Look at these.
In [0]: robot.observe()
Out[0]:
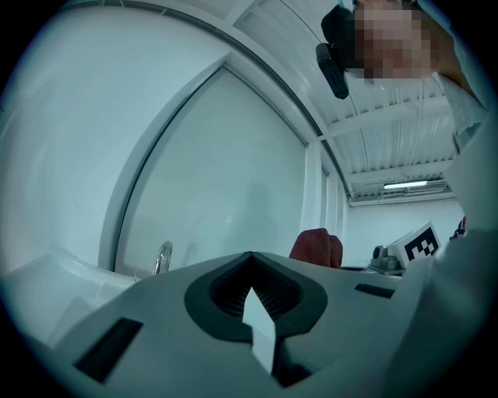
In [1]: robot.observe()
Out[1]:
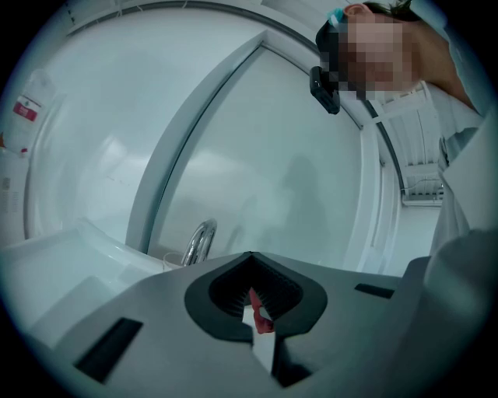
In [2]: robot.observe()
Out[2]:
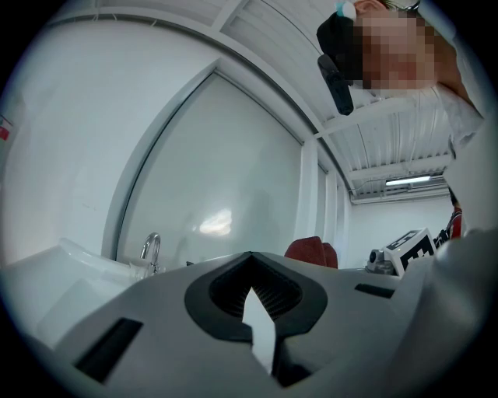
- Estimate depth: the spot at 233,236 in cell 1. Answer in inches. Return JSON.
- {"estimate_in": 21.5}
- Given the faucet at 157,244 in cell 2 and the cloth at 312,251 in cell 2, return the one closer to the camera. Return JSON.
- {"estimate": "cloth"}
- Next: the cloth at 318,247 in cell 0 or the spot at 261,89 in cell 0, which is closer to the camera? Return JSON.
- {"estimate": "cloth at 318,247 in cell 0"}
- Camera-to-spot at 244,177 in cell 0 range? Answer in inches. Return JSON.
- {"estimate_in": 34.6}
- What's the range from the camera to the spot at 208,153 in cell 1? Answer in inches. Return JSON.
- {"estimate_in": 20.3}
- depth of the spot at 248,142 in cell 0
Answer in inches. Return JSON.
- {"estimate_in": 36.9}
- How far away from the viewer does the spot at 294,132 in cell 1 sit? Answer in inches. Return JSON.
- {"estimate_in": 27.1}
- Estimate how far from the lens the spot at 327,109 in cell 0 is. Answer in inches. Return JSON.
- {"estimate_in": 55.6}
